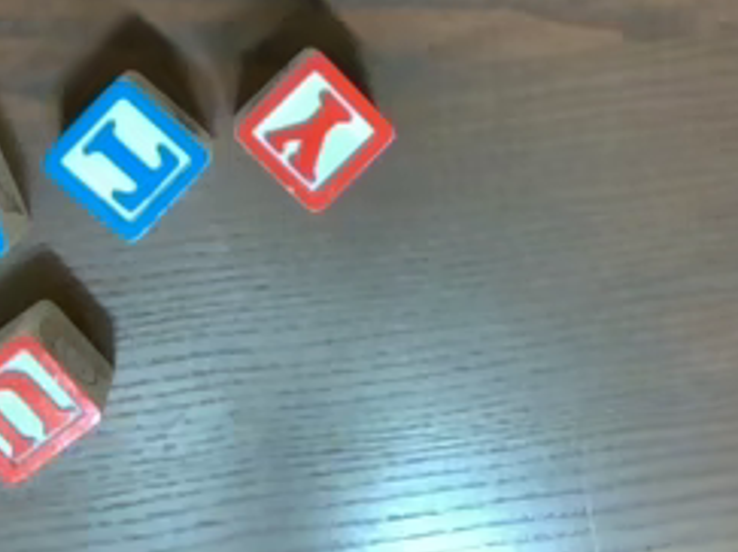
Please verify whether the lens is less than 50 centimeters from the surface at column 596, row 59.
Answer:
yes
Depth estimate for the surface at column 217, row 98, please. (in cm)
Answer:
27 centimeters
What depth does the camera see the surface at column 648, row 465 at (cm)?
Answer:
32 centimeters
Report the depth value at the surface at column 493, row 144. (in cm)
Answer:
29 centimeters
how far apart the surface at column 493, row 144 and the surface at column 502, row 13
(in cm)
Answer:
4 centimeters
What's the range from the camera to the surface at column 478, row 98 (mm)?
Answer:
282 millimeters
